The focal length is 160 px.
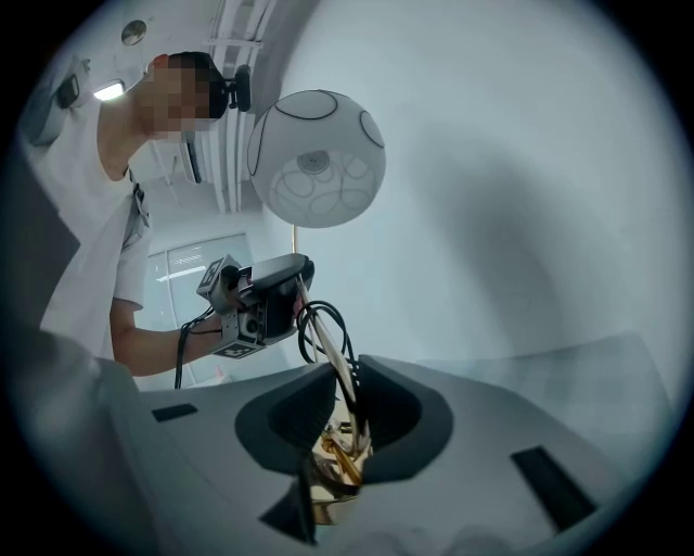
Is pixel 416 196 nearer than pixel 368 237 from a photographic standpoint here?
Yes

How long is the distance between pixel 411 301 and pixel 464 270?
0.592ft

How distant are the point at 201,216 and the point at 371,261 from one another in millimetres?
2562

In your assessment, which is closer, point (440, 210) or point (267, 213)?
point (440, 210)

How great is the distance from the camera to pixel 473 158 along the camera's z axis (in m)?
0.245

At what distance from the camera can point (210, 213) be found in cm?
183.7

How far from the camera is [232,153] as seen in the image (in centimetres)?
122.9

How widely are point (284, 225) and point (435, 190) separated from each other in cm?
120.6

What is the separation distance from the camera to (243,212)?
207.3 cm

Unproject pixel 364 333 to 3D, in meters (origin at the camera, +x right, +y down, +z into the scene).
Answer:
(0.074, 0.247, 0.675)

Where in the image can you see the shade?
[315,158]

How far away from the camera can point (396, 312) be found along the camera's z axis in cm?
52.0

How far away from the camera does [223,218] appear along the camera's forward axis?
192.1 cm

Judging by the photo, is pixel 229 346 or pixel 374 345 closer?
pixel 229 346

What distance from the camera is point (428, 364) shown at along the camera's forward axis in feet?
1.448

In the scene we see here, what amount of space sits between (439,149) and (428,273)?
30.8 cm

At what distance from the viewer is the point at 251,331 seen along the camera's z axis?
0.203 m

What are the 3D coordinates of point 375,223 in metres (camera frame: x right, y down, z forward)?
(0.091, -0.172, 0.513)
